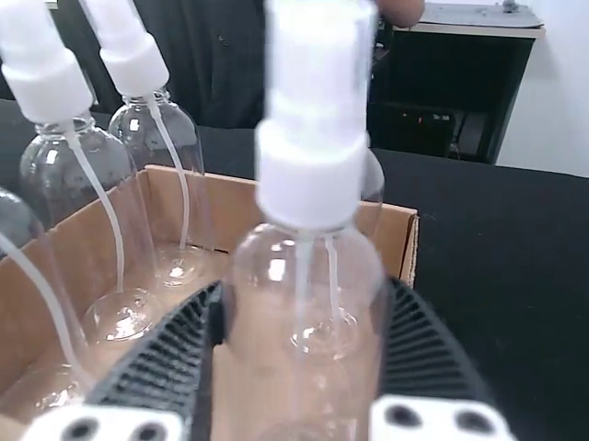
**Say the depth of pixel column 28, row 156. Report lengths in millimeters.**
147 millimetres

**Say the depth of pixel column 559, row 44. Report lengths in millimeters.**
1413 millimetres

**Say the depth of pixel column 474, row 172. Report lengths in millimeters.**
326 millimetres

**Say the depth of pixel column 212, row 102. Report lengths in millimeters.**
608 millimetres

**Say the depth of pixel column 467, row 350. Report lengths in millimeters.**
188 millimetres

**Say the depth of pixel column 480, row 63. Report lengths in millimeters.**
1586 millimetres

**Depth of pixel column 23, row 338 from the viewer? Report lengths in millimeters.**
174 millimetres

